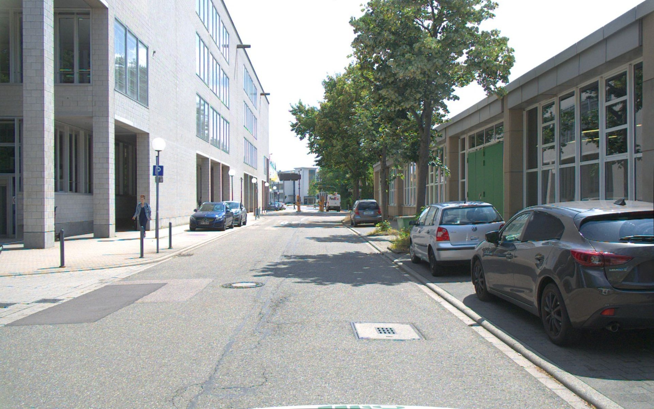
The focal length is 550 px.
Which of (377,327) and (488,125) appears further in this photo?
(488,125)

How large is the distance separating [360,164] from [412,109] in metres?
22.1

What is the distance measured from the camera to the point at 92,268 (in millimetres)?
13098

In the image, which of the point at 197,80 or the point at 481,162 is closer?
the point at 481,162

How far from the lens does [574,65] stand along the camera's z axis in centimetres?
1305

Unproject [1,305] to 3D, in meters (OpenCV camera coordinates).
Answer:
(-5.19, 1.56, 8.62)

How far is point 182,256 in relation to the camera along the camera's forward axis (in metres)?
16.7

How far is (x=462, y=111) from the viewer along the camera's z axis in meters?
22.5

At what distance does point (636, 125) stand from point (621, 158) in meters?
0.82

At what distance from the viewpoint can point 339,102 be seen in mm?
38581

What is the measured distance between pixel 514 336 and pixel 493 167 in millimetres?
15101

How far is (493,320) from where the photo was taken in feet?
23.3

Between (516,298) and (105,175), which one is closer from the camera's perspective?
(516,298)

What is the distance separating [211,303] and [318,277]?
3.35m

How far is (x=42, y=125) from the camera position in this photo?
16.9 m

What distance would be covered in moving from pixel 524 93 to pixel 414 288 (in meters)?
8.54

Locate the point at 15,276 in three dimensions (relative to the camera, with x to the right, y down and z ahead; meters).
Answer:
(-6.71, 1.52, 11.67)

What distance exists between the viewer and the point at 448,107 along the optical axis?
52.4ft

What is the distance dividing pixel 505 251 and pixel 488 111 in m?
12.8

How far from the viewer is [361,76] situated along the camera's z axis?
1777 centimetres

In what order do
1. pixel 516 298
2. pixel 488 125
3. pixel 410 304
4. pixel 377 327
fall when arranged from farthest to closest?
pixel 488 125 → pixel 410 304 → pixel 516 298 → pixel 377 327

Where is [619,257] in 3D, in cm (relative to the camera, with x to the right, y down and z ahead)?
(276, 52, 529)

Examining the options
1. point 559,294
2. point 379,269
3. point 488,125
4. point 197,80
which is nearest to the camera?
point 559,294
